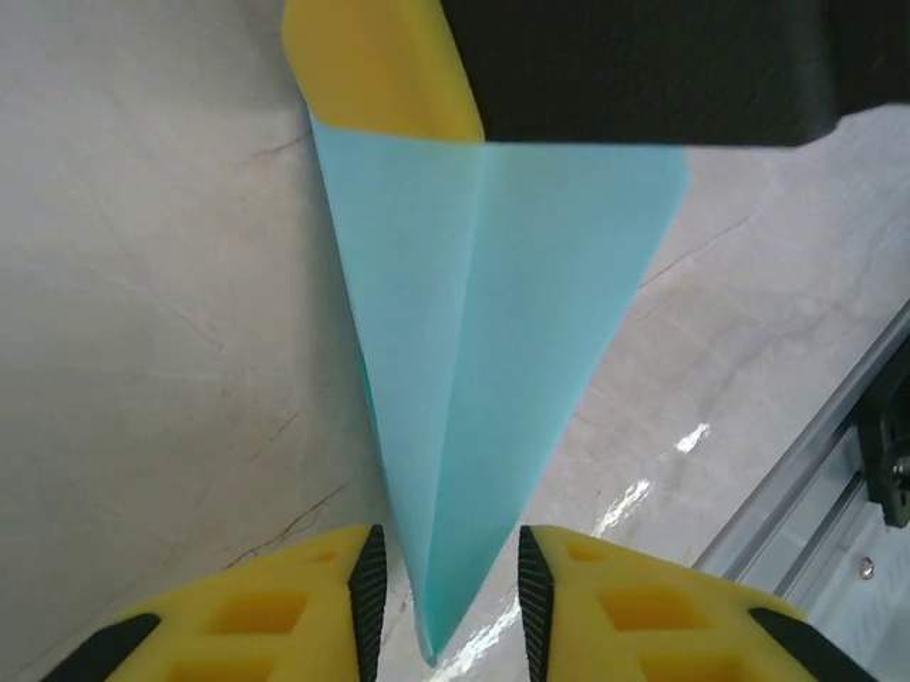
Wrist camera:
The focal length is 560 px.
I'm trying to aim at the teal paper sheet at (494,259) — tell me the sideways and up/down shift.
=> 1 cm to the right / 3 cm up
How far ahead of your fingertips is the teal paper sheet, counting only the way the gripper faces?
=> approximately 5 cm
